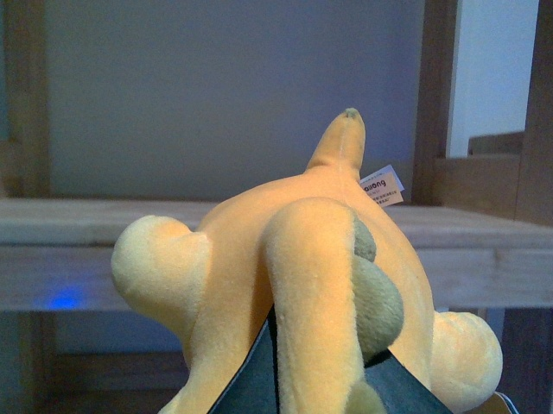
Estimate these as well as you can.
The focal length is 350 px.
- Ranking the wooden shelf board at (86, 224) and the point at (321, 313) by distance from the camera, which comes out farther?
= wooden shelf board at (86, 224)
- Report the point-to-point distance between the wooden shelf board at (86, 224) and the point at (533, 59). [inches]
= 18.1
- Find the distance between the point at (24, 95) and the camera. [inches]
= 20.7
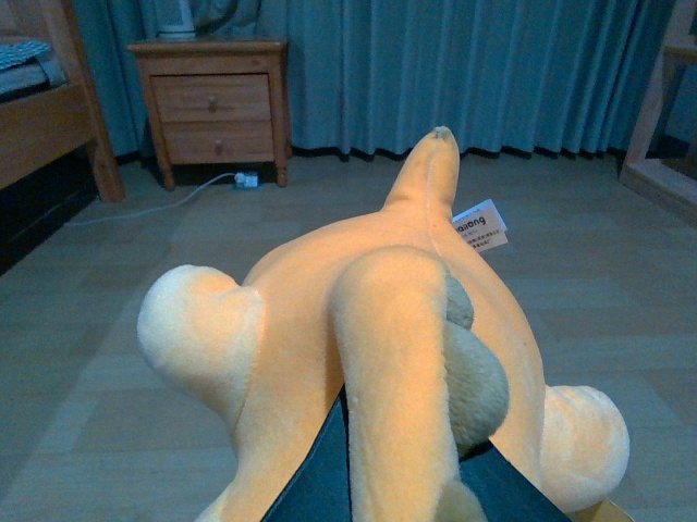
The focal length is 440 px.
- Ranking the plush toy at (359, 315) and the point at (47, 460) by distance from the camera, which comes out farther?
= point at (47, 460)
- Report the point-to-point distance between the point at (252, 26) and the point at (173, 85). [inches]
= 14.4
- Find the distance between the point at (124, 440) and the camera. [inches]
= 28.1
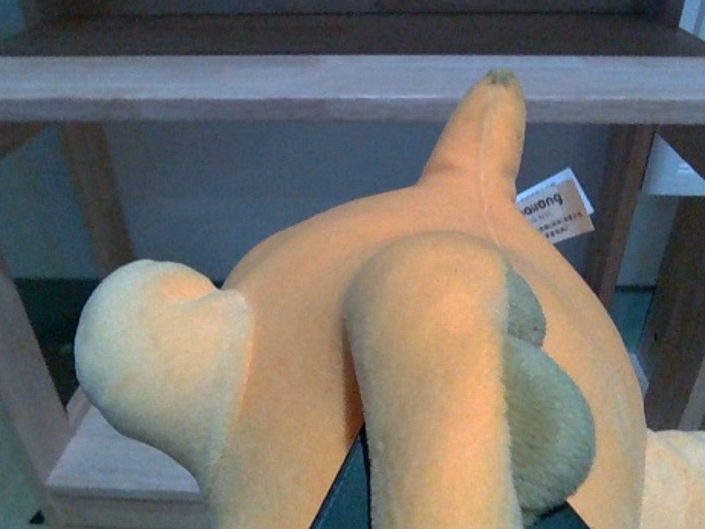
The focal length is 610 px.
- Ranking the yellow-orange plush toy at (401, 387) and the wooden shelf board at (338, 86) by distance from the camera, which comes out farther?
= wooden shelf board
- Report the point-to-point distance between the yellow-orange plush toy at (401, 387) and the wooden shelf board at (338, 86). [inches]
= 15.6
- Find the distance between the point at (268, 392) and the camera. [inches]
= 5.1
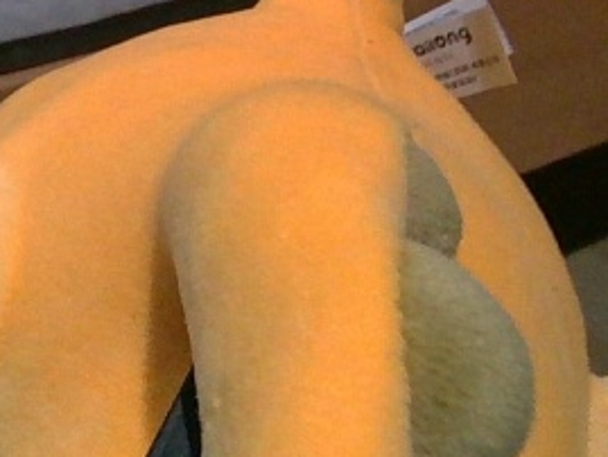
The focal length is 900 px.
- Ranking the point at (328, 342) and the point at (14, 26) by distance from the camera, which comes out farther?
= point at (14, 26)
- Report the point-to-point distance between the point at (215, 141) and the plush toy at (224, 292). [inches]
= 0.6
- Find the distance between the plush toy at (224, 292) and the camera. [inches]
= 2.8
